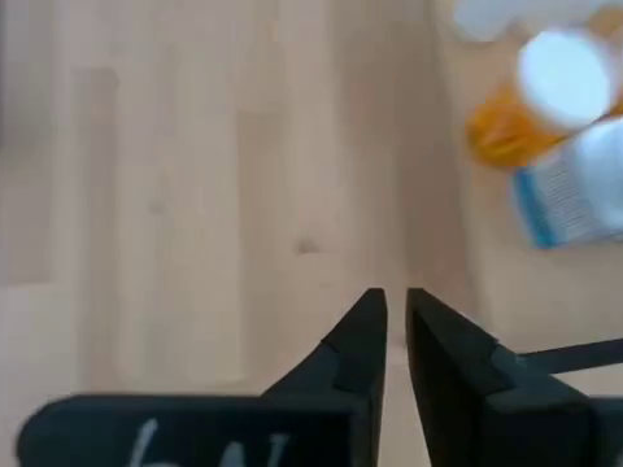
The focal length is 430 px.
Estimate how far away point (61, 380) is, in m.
0.309
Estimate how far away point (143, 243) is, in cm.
33.6
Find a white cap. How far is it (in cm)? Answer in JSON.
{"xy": [566, 77], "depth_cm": 19.0}
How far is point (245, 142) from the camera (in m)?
0.365
